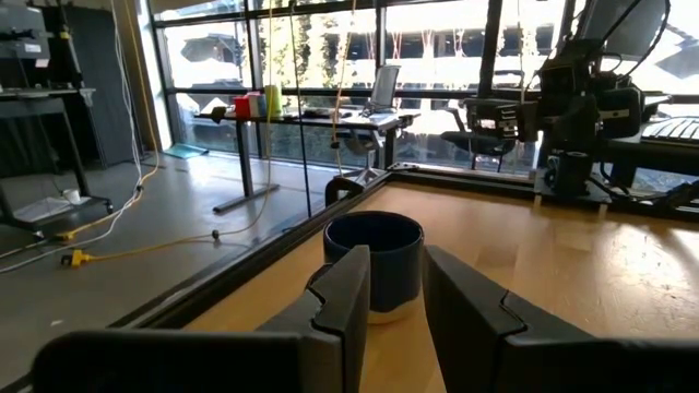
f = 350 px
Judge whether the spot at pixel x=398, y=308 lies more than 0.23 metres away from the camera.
Yes
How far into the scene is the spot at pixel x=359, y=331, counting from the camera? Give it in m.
0.09 metres
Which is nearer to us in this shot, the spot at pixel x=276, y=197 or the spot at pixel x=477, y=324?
The spot at pixel x=477, y=324
